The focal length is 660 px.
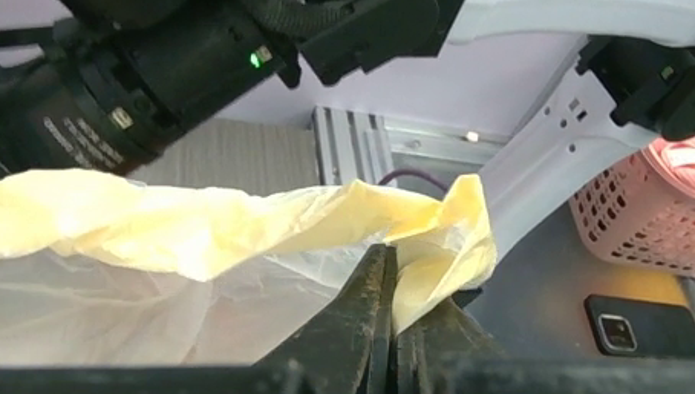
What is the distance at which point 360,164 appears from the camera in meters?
0.79

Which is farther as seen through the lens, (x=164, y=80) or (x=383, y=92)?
(x=383, y=92)

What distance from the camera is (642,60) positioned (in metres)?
0.40

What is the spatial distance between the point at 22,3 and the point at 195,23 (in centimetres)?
50.7

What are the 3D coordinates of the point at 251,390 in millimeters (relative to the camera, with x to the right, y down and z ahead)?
(-5, 10, 34)

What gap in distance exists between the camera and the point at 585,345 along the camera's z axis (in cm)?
72.4

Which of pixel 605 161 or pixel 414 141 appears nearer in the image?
pixel 605 161

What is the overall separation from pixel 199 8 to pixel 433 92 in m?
0.62

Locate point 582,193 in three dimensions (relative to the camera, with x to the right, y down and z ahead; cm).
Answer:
(30.1, -0.4, 82.2)

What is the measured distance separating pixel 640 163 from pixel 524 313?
0.21 m

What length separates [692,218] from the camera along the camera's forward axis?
723 millimetres

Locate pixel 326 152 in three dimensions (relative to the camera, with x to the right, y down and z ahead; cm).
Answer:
(-2.2, -5.3, 79.0)

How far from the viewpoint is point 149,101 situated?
25.9 centimetres

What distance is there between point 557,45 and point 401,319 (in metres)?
0.78

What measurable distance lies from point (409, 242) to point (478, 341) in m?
0.04

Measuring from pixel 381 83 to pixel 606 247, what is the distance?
0.34 m

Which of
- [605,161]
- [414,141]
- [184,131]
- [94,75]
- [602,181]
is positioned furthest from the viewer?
[414,141]

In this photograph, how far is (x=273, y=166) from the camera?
75.3cm

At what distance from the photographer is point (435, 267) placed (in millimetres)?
120

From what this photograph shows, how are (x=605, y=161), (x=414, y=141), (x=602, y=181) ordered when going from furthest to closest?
1. (x=414, y=141)
2. (x=602, y=181)
3. (x=605, y=161)

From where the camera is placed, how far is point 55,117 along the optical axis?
254mm

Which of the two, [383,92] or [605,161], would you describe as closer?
[605,161]

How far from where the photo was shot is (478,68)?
2.687 ft
